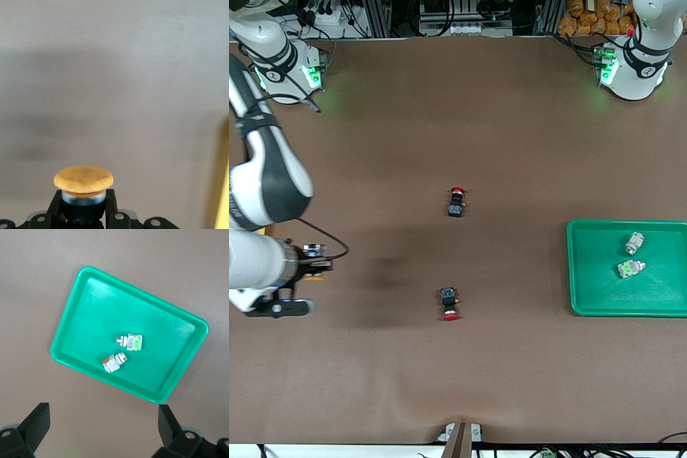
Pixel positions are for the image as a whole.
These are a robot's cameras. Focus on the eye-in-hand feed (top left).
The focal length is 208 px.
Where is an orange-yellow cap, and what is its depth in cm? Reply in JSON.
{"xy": [84, 179], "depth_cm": 13.2}
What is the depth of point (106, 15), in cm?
28.4
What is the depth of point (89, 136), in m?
0.346
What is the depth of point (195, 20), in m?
0.279
